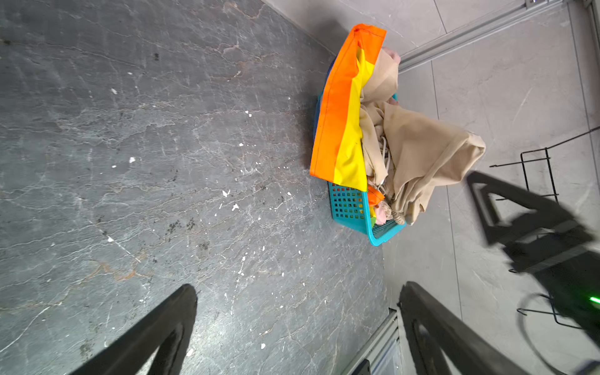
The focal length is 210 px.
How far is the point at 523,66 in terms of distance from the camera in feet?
1.60

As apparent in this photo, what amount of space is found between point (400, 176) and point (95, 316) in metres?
0.47

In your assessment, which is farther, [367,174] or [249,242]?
[367,174]

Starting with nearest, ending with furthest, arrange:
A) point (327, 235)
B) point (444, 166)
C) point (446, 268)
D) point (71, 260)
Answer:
point (71, 260), point (444, 166), point (327, 235), point (446, 268)

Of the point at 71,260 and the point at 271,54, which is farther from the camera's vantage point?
the point at 271,54

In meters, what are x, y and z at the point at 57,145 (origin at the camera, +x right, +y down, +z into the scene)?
(-0.218, -0.028, 0.189)

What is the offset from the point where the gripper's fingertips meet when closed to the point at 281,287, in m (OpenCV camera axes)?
(-0.029, 0.121, 0.263)

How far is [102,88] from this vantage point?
215mm

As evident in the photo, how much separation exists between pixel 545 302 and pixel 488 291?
9.5 cm

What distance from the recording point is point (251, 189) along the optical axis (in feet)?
1.09

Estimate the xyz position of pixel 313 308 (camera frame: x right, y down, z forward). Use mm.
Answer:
(28, 236, 409)

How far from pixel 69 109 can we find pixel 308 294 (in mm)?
411

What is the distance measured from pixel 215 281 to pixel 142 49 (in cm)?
27.8

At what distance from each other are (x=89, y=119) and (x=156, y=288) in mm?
176

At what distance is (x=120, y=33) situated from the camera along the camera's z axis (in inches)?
9.06

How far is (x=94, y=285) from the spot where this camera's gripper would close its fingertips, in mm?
222

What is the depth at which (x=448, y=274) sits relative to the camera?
592mm

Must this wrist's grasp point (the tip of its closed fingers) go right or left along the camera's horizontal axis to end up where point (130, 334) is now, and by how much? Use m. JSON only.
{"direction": "left", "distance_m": 0.048}

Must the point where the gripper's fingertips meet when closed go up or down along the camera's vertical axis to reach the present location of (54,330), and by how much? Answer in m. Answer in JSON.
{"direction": "down", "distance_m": 0.069}

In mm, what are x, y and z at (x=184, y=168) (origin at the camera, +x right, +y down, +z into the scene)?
(-144, -12, 264)

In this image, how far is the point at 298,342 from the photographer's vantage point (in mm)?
373

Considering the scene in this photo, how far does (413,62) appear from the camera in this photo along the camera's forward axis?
2.075 ft

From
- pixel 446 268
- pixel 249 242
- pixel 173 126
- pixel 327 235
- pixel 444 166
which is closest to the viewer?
pixel 173 126

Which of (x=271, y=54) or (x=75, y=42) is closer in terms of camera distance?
(x=75, y=42)

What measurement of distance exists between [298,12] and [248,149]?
12.65 inches

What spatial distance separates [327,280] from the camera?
0.45 meters

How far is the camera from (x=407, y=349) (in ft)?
2.20
